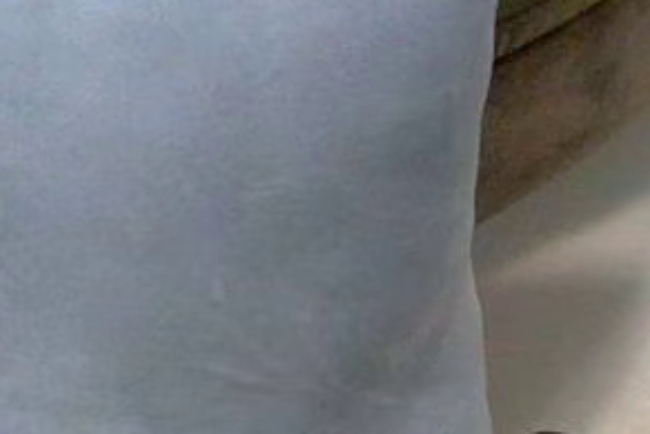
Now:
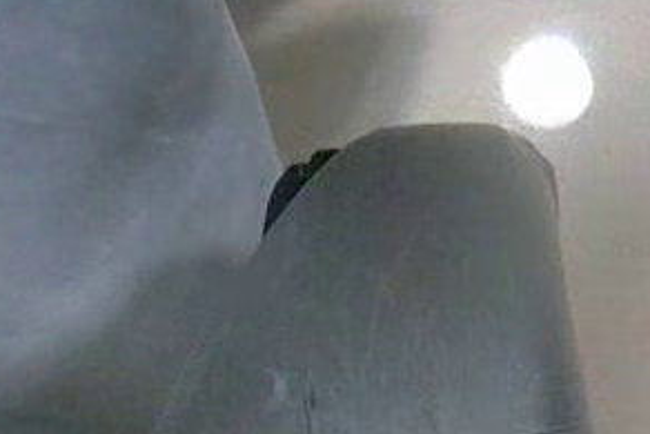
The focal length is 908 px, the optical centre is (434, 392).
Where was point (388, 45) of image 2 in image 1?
[627, 317]
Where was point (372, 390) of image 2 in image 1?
out of view
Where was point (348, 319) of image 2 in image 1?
out of view
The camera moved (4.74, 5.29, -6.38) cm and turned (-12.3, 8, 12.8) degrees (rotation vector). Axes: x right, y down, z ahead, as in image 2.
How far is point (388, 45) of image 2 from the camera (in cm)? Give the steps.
Match in image 1: (627, 317)
Lens distortion: small
With the camera's turn undone = (627, 317) rotated by (12.3, -8, -12.8) degrees = (460, 90)
Disparity in x = 460 - 388 = 72 px
Pixels from centre = 460 - 434 = 26 px
Depth = (focal length · move right - pixels from centre · move ahead) / disparity = (908 · 4.74 - 26 · (-6.38)) / 72 = (4303.92 - (-165.88)) / 72 = 4469.8 / 72 = 62.1 cm
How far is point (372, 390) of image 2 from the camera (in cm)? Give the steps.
Match in image 1: out of view, so can't triangulate
Estimated depth ≈ 13.2 cm
